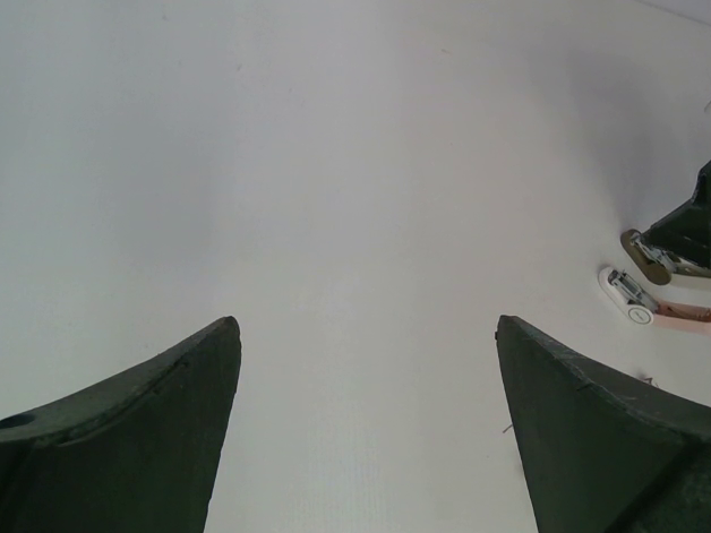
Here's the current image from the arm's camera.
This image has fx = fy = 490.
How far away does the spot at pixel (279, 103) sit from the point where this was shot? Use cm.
42.7

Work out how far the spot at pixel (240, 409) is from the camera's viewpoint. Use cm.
34.2

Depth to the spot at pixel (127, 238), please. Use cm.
35.3

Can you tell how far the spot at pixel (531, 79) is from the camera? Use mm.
541

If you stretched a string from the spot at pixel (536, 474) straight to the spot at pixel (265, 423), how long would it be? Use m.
0.262

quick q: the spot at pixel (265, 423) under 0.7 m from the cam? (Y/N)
Y.

